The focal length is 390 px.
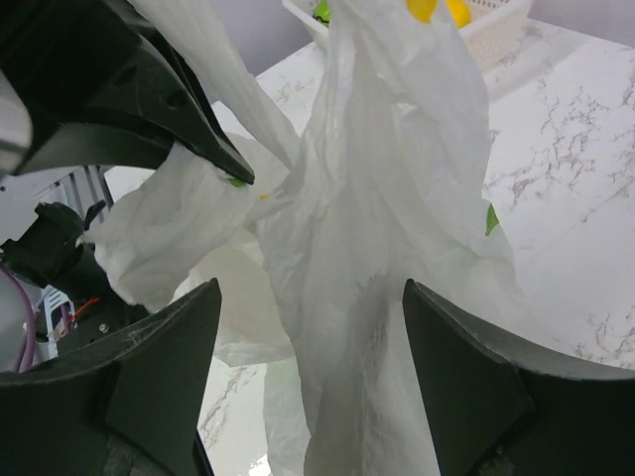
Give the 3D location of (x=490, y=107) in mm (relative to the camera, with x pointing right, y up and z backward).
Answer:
(235, 177, -517)

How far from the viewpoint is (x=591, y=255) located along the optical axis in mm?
368

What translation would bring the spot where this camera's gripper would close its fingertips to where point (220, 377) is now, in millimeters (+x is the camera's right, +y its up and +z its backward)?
(-97, -124, -255)

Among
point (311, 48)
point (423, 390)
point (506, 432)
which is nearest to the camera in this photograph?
point (506, 432)

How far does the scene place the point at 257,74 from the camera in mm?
798

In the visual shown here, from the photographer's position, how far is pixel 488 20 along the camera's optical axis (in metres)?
0.455

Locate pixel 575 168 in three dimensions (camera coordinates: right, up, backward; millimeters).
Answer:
(290, 79, -427)

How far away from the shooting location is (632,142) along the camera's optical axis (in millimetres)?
426

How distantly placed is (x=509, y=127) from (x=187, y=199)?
0.458 metres

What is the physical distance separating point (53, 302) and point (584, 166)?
0.697m

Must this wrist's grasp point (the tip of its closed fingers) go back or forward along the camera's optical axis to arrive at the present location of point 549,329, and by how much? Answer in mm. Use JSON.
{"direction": "forward", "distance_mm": 192}

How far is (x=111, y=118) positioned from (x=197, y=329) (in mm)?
71

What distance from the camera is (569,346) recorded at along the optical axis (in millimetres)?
329

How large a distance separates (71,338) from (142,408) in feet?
1.591

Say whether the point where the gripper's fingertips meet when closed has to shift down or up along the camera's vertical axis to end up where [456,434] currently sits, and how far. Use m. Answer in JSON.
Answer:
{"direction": "down", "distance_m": 0.030}

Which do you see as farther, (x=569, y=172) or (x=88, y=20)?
(x=569, y=172)

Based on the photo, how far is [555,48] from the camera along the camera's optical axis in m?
0.547

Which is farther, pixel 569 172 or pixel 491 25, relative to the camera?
pixel 491 25

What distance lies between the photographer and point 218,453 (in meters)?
0.360

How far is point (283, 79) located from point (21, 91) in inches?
25.86

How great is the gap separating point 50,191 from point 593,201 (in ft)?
2.749

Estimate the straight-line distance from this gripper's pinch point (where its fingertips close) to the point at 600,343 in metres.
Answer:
0.307

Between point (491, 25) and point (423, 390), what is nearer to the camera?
point (423, 390)

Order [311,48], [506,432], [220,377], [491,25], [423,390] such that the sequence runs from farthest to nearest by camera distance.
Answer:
1. [311,48]
2. [491,25]
3. [220,377]
4. [423,390]
5. [506,432]

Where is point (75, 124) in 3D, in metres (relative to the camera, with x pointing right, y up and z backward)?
(-0.065, 0.031, -0.104)

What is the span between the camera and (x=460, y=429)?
0.314 ft

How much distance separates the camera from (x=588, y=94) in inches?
18.94
